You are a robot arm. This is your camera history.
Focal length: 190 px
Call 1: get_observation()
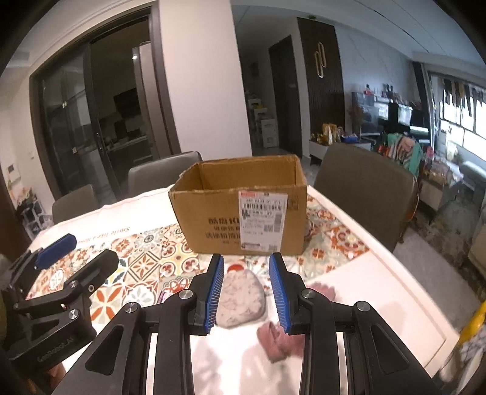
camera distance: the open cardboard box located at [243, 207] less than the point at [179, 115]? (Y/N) Y
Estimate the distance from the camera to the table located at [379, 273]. 11 in
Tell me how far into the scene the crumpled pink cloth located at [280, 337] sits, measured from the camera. 7 in
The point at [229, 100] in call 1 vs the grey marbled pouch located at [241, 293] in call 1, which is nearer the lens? the grey marbled pouch located at [241, 293] in call 1
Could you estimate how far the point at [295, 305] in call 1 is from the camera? 3 in
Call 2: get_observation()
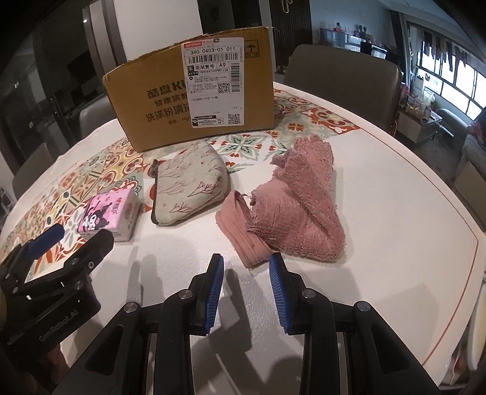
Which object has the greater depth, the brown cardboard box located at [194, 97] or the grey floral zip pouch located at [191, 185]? the brown cardboard box
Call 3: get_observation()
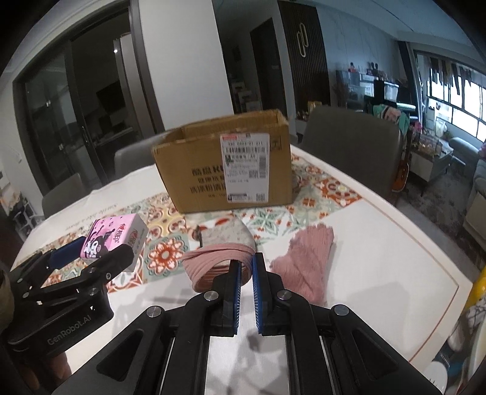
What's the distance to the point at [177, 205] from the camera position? 14 in
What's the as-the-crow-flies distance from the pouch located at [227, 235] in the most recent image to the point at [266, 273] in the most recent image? 7 in
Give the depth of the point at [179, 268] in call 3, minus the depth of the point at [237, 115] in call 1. -45 in
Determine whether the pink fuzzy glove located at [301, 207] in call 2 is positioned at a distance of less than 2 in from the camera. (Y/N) N
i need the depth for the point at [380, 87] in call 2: 10 in
